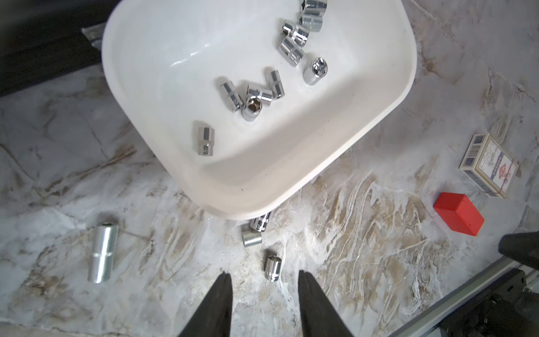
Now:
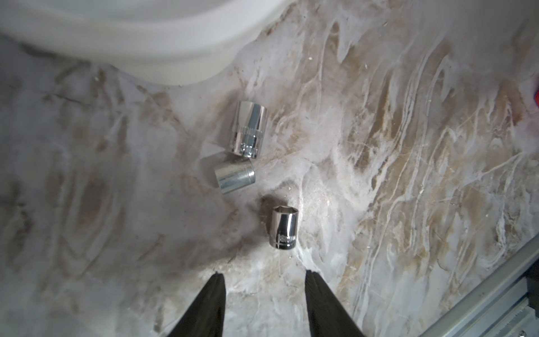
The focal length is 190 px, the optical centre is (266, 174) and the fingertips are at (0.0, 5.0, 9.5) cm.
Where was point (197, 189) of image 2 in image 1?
[231, 242]
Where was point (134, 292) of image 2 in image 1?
[190, 293]
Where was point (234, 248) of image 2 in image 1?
[245, 276]
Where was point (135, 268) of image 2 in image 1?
[193, 280]
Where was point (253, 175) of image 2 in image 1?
[261, 239]
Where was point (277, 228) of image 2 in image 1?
[269, 268]
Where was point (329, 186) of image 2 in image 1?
[301, 247]
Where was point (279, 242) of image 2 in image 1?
[269, 276]
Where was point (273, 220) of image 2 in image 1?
[267, 263]
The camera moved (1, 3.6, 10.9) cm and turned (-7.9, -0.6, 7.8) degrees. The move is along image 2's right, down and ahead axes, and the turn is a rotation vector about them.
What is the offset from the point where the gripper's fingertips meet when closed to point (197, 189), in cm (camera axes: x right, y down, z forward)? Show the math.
Same point in image 1: (231, 242)
Lens distortion: small
Without the rotation = (231, 242) rotated by (7.9, 0.6, -7.8) degrees = (242, 217)
Disparity in x = 242 − 197 = 45 px
Pixels from centre = 242 − 266 = -24 px
Depth = (focal length × move right − pixels from centre × move ahead) / disparity = (190 × 1 − (-24) × 10.9) / 45 = (190 − (-261.6)) / 45 = 451.6 / 45 = 10.0 cm
Right of the camera = (x − centre x) × depth / focal length = (197 − 266) × 10.0 / 190 = -3.6 cm
Down from the camera = (y − centre y) × depth / focal length = (189 − 174) × 10.0 / 190 = 0.8 cm
From the fingertips = (right, down, depth) − fingertips = (-3.6, 0.8, 10.0) − (0.0, 5.0, 9.5) = (-3.6, -4.2, 0.5) cm
Would the fingertips close on that exact spot? no
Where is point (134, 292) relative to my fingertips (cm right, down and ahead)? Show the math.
Same point in image 1: (190, 293)
Lens distortion: small
Without the rotation = (190, 293) rotated by (7.9, 0.6, -7.8) degrees = (212, 267)
Disparity in x = 212 − 134 = 78 px
Pixels from centre = 212 − 266 = -54 px
Depth = (focal length × move right − pixels from centre × move ahead) / disparity = (190 × 1 − (-54) × 10.9) / 78 = (190 − (-588.6)) / 78 = 778.6 / 78 = 10.0 cm
Right of the camera ≈ -7.0 cm
Down from the camera ≈ 5.8 cm
From the fingertips = (right, down, depth) − fingertips = (-7.0, 5.8, 10.0) − (0.0, 5.0, 9.5) = (-7.0, 0.8, 0.5) cm
Would the fingertips close on that exact spot? no
